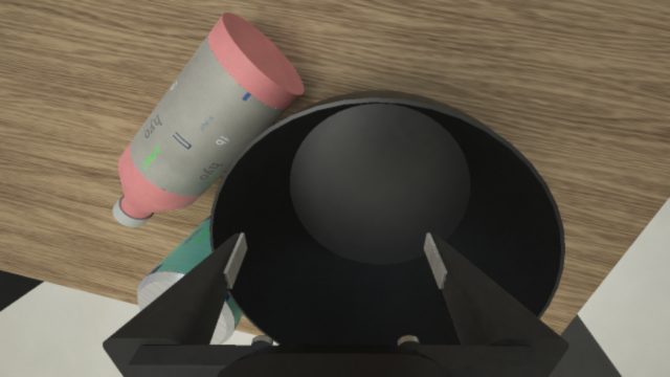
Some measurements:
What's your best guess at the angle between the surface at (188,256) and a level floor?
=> 90 deg
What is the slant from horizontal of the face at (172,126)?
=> 15 deg
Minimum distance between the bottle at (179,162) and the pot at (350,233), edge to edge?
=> 1 centimeter
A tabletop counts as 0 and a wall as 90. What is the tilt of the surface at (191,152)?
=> 19 deg
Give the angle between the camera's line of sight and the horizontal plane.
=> 62 deg
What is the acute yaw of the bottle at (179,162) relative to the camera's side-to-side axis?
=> 42 deg
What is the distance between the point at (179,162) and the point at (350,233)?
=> 16 centimeters
